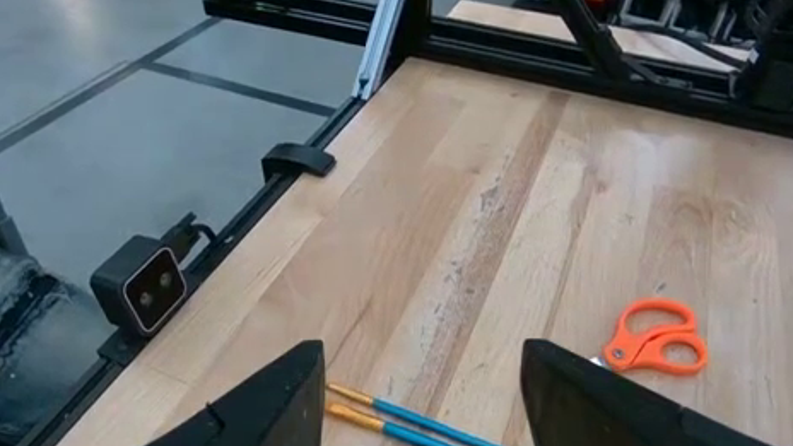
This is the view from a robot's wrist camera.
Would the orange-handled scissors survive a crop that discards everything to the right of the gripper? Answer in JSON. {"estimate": "no"}
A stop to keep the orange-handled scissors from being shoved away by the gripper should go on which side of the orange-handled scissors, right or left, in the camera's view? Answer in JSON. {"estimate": "right"}
